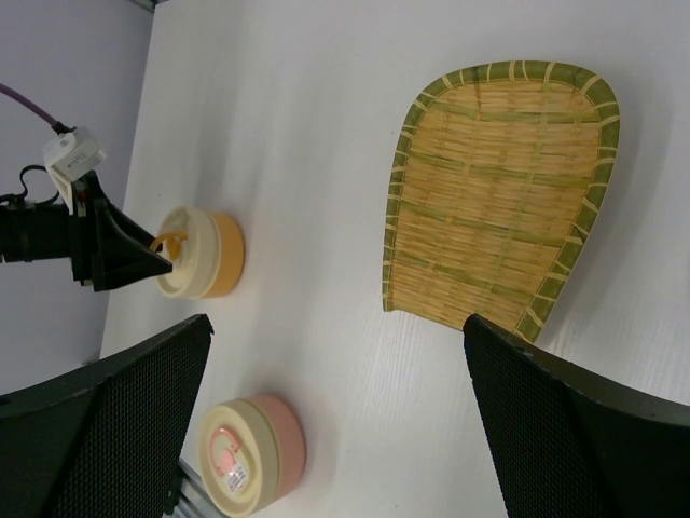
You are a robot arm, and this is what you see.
### Work out how far the surface at (195, 81) is from the camera's viewpoint. [mm]
From the viewpoint of this photo, the surface at (195, 81) is 653 millimetres away.

### Let me know the depth of the surface at (126, 379). [mm]
The range from the camera to the surface at (126, 379) is 90 millimetres.

### The surface at (313, 181) — depth? [mm]
Along the camera's viewing axis, the surface at (313, 181) is 480 millimetres out.

